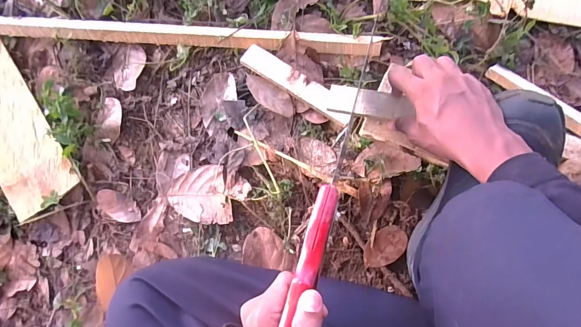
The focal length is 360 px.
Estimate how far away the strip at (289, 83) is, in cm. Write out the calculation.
Endpoints: (245, 51), (349, 117)
True span ~ 17.5 cm
Span in the image = sqrt((349 - 245)**2 + (117 - 51)**2) = 123 px
Distance from the camera = focal length * true span / span in the image = 360 * 17.5 / 123 = 51.2 cm
